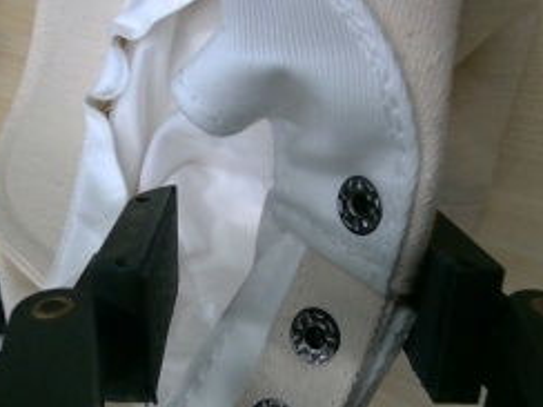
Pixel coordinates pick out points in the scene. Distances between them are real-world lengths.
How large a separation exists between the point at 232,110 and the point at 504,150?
0.111 m

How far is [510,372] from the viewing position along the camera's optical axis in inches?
2.72

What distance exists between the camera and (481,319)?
2.95 inches

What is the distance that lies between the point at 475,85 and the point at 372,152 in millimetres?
85

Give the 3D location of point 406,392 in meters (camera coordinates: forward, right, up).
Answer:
(0.176, 0.047, -0.067)

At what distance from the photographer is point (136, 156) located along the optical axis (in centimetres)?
20.7

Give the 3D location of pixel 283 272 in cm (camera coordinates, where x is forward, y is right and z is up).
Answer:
(9.9, 0.2, -1.4)

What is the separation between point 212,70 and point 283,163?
0.020 meters

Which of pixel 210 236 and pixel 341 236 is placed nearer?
pixel 341 236

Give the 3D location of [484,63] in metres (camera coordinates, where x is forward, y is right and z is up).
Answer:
(0.154, 0.065, 0.044)

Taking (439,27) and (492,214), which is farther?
(492,214)

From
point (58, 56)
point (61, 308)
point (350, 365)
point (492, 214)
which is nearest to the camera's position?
point (61, 308)

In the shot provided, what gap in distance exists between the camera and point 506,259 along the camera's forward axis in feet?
0.522

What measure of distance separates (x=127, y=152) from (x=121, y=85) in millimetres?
30

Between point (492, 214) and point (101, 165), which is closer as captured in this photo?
point (492, 214)

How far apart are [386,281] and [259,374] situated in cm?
3.3

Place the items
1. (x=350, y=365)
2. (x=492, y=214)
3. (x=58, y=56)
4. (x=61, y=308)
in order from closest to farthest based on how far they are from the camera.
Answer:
(x=61, y=308) < (x=350, y=365) < (x=492, y=214) < (x=58, y=56)

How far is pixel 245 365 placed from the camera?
0.311 feet

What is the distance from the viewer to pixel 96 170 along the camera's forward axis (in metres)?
0.216

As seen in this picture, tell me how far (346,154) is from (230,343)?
1.76 inches

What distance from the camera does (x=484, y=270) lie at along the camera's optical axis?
73mm

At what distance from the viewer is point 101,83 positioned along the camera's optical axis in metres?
0.214

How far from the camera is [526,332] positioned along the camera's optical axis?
0.067 meters
